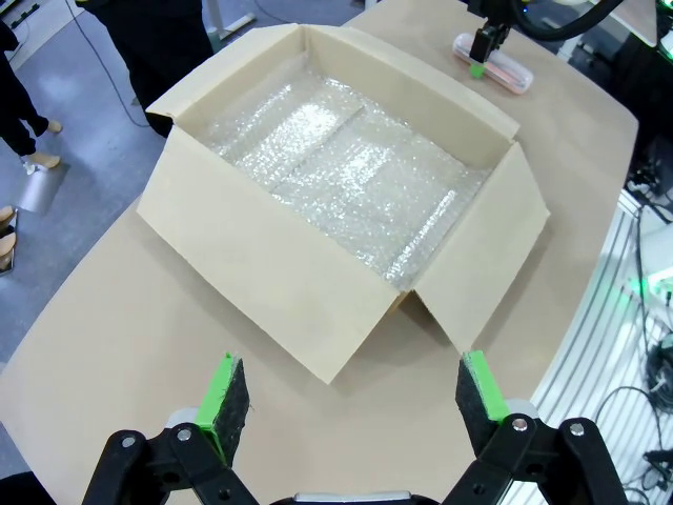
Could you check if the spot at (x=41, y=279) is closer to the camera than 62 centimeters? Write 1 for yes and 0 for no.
0
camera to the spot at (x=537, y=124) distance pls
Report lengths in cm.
57.2 centimeters
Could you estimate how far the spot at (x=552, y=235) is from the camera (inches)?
19.7 inches
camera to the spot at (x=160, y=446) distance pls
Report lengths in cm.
9.0 centimeters
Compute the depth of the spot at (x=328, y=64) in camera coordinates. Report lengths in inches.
21.6 inches
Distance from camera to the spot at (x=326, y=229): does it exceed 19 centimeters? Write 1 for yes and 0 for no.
1
